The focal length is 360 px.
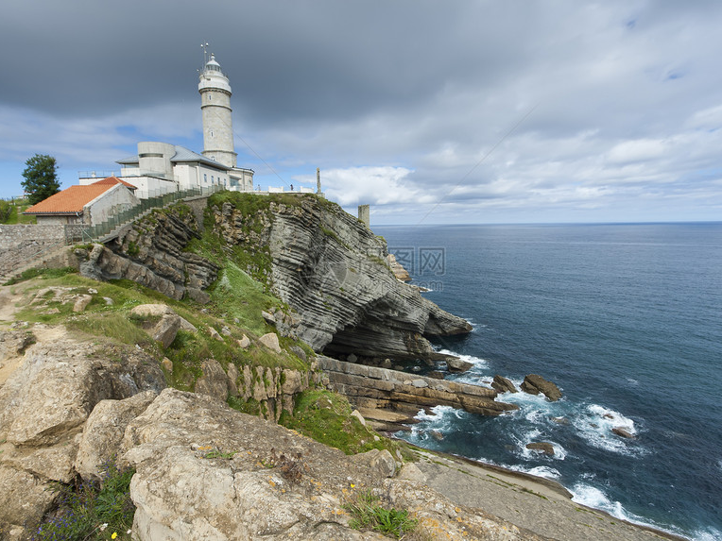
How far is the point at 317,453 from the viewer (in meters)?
6.46

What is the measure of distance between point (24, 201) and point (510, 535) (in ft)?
192

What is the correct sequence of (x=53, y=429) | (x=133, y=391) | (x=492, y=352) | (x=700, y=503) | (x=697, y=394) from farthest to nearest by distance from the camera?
(x=492, y=352) → (x=697, y=394) → (x=700, y=503) → (x=133, y=391) → (x=53, y=429)

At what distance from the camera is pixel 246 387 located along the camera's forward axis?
15.8 m

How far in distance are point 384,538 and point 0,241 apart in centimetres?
2730

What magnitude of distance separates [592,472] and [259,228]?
117 ft

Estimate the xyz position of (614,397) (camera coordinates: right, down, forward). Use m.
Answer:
(25.47, 12.72, 34.76)

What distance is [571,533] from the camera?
1925cm

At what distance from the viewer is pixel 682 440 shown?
28496 millimetres

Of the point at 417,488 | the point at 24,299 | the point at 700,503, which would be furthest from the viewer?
the point at 700,503

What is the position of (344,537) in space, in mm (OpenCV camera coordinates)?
(-203, 3378, 4487)

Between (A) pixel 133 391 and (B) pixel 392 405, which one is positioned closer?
(A) pixel 133 391

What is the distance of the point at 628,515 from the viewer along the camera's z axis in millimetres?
22638

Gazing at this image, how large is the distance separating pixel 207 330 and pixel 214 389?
10.1ft

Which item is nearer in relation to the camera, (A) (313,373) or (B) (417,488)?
(B) (417,488)

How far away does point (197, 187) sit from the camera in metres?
39.1

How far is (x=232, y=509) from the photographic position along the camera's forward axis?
16.1ft

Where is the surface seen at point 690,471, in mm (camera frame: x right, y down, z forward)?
(24431, 14937, 25505)

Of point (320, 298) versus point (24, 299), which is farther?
point (320, 298)

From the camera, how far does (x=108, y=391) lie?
7.99 m

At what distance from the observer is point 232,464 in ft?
17.8

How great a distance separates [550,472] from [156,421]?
2958 cm

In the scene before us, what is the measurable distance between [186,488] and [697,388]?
48.1 metres
